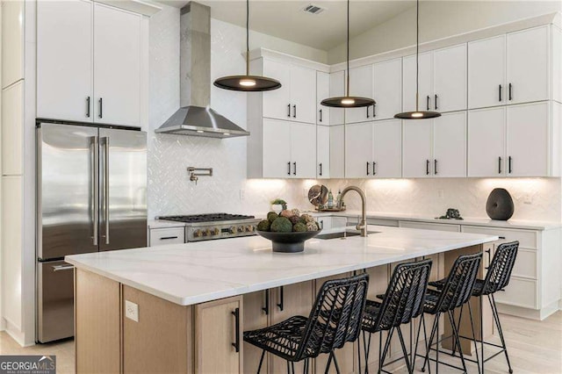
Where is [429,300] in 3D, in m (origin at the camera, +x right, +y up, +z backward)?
(0.97, -0.74, -3.09)

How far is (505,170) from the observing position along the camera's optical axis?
16.5 ft

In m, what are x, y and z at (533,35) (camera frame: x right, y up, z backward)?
(2.55, 1.53, -4.80)

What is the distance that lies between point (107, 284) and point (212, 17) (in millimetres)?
4181

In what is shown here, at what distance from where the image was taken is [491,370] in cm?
345

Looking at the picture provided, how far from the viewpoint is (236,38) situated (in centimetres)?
600

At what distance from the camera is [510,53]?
4.97 meters

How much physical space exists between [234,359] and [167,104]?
381cm

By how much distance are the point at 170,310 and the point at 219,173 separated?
12.9 feet

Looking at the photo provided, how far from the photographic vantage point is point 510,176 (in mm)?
4996

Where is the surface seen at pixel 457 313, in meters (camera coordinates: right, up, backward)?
(1.44, -1.03, -3.88)

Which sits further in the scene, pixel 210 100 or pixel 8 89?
pixel 210 100

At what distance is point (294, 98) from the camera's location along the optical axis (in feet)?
20.6

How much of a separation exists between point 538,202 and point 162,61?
436 cm

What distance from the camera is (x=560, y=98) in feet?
16.0

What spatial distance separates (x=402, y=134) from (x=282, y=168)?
1.57 meters

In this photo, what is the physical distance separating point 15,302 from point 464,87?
16.3 ft

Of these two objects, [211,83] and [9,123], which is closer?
[9,123]

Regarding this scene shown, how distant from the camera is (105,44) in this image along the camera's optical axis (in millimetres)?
4238

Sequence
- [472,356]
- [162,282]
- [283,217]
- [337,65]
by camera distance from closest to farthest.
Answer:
[162,282] < [283,217] < [472,356] < [337,65]

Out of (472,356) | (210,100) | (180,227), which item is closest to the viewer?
(472,356)

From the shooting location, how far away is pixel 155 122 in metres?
5.20

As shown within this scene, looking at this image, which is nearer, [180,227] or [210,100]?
[180,227]
